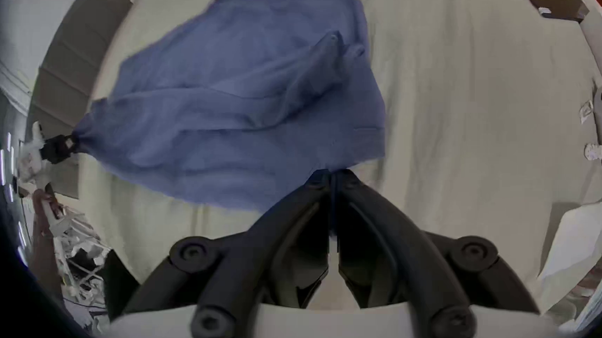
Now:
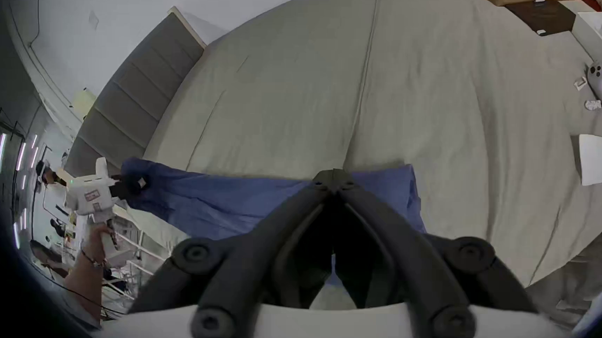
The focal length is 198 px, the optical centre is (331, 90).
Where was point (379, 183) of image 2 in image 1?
hidden
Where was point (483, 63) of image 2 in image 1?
[443, 46]
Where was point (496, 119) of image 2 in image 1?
[440, 172]
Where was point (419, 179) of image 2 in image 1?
hidden
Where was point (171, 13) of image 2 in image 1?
out of view
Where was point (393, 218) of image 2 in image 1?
on the gripper
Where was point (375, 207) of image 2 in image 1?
on the gripper
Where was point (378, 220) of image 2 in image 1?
on the gripper
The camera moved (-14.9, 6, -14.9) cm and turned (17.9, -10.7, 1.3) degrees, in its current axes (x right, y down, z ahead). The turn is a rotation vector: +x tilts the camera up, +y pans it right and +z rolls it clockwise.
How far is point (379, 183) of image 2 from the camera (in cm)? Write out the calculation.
Same point in image 1: hidden, so can't triangulate
Depth ≈ 24.7 cm
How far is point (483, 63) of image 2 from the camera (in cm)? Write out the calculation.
Same point in image 1: (443, 46)
Lens distortion: too large to triangulate
Depth ≈ 31.9 cm
